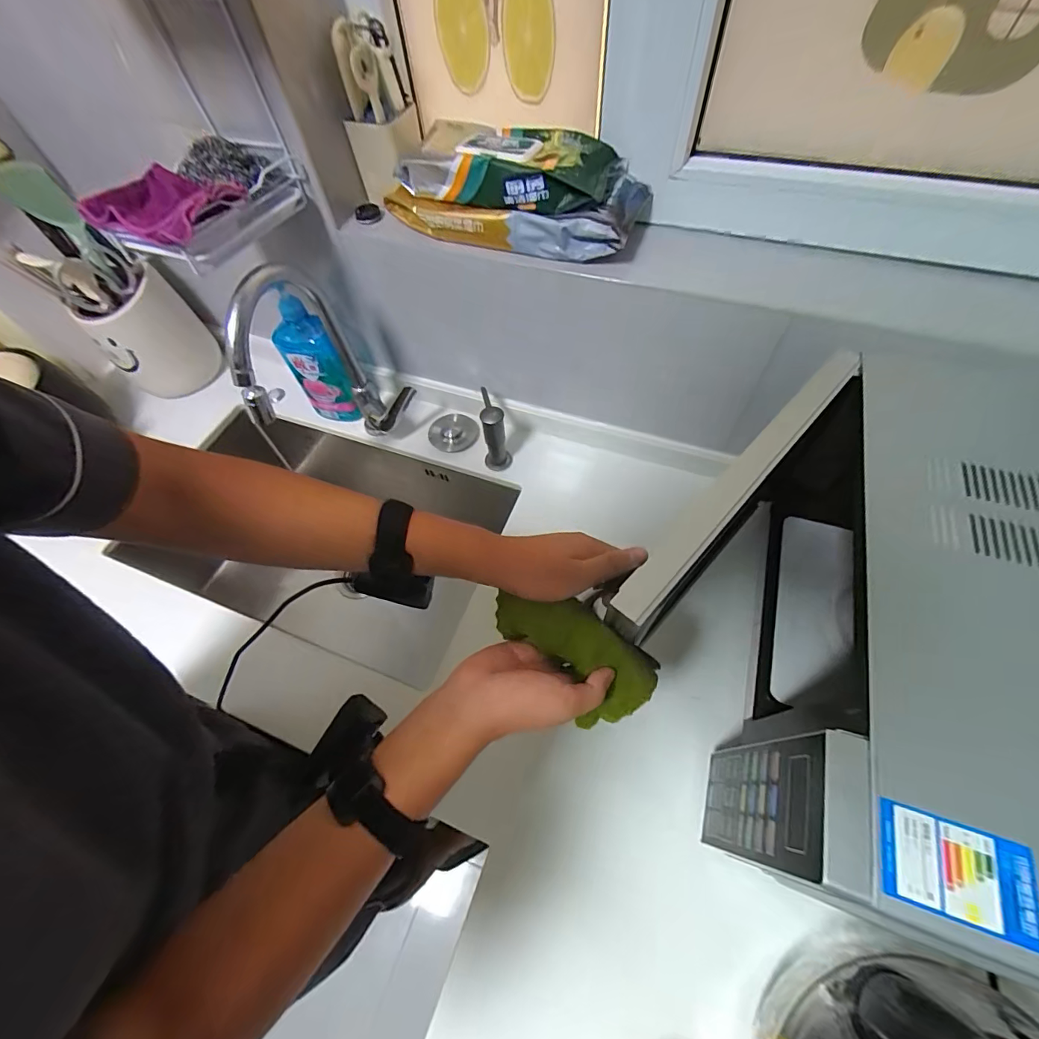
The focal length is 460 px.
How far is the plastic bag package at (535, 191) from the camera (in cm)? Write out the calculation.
Opposite edges: (398, 168), (650, 210)
Real size: about 31.7 cm
Size in the image = sqrt((650 - 398)^2 + (210 - 168)^2) = 255 px
Depth = focal length * real size / size in the image = 460 * 31.7 / 255 = 57.2 cm
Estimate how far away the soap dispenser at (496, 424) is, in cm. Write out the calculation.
Opposite edges: (485, 387), (495, 471)
Real size: about 14.2 cm
Size in the image = sqrt((495 - 485)^2 + (471 - 387)^2) = 85 px
Depth = focal length * real size / size in the image = 460 * 14.2 / 85 = 76.8 cm
